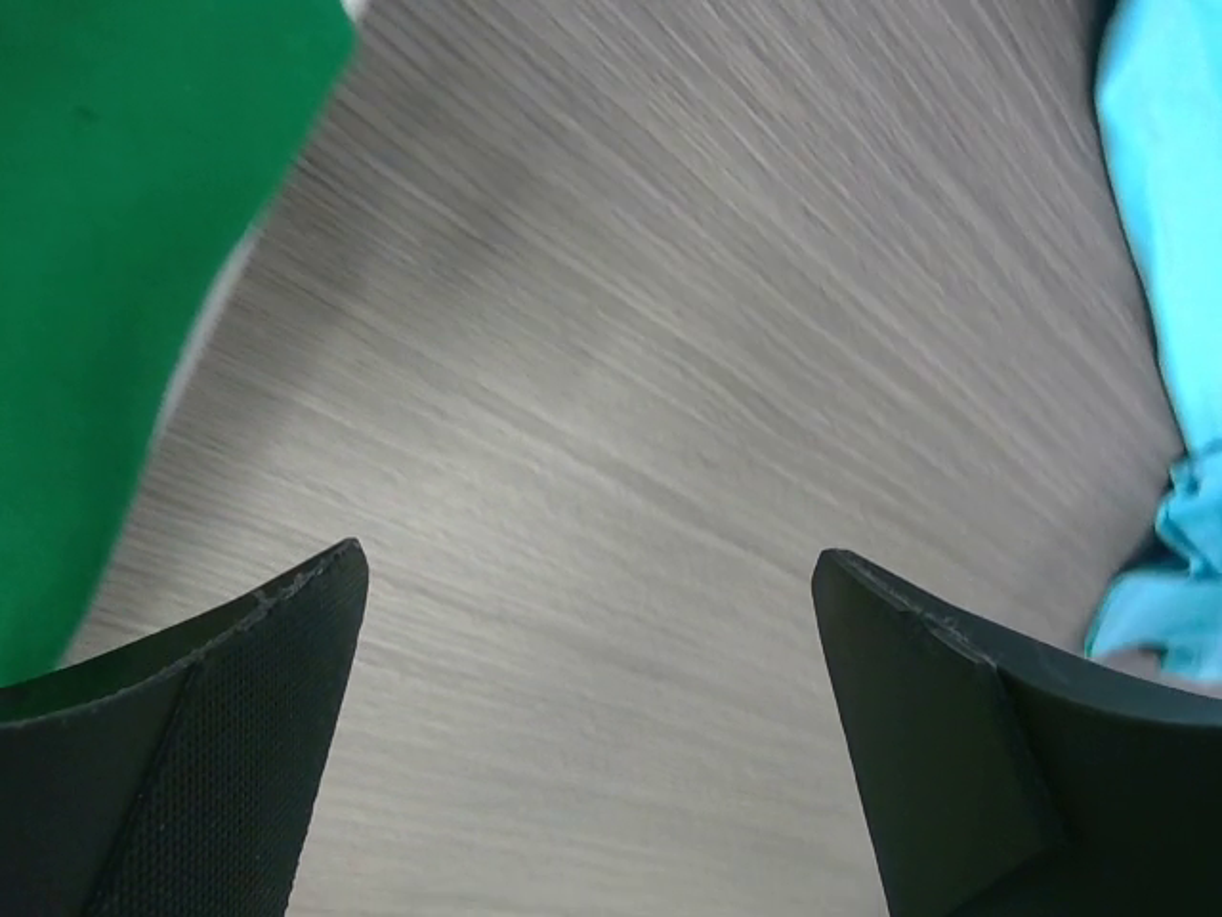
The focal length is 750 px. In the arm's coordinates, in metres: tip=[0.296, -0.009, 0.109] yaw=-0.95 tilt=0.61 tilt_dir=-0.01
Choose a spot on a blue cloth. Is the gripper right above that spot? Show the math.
Blue cloth: at (1159, 58)
Going straight down, the gripper lands at: (479, 411)
Error right in the image ≈ 0.260 m
Error up in the image ≈ 0.108 m
Image right, in the arm's axes = (cos(yaw), sin(yaw)) = (cos(-0.95), sin(-0.95)) = (0.582, -0.813)
Image up, in the arm's axes = (-sin(yaw), cos(yaw)) = (0.813, 0.582)
Move = error right × image right + error up × image up = 0.260 × (0.582, -0.813) + 0.108 × (0.813, 0.582) = (0.239, -0.149) m
Goal = tip + move = (0.296, -0.009) + (0.239, -0.149) = (0.535, -0.158) m
Length of the move = √(0.239² + (-0.149)²) = 0.282 m
Lined up (within 0.02 m)? 0.282 ≥ 0.02, so no
